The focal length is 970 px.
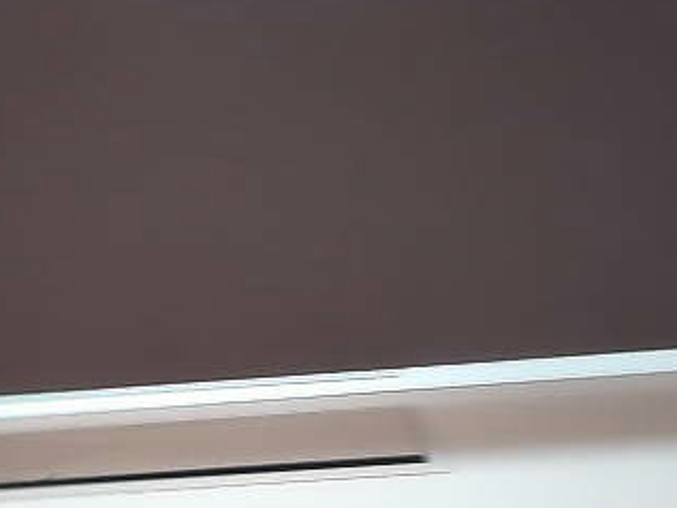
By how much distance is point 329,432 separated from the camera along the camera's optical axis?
68.4cm

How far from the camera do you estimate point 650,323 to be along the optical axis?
2.520ft

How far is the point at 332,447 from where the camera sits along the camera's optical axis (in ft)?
2.16

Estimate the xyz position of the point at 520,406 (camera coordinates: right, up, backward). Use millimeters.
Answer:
(132, -112, -723)

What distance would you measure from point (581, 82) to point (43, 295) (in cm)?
41.6

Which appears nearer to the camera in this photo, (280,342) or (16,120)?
(16,120)

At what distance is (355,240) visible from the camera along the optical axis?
0.73 meters

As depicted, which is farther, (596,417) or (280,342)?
(280,342)

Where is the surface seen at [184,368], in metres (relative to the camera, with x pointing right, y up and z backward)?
(-0.118, -0.088, -0.738)

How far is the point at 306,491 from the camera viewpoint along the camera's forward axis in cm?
59.2

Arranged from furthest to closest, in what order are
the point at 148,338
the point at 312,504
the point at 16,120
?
the point at 148,338 → the point at 16,120 → the point at 312,504

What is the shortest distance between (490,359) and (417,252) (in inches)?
4.10

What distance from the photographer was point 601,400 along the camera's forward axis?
0.73 m

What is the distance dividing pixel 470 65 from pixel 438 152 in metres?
0.06

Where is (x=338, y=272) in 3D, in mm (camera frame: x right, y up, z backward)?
(0, -14, -733)

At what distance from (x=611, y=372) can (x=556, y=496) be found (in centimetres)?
22.5

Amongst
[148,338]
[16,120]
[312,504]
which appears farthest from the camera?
[148,338]

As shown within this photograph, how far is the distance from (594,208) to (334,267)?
0.19 m

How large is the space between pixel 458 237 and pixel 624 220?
0.12m

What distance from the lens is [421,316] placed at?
2.455 ft

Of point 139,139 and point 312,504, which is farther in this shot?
point 139,139

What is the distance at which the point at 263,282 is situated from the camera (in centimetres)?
72.8

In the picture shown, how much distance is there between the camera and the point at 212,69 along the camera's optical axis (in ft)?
2.26
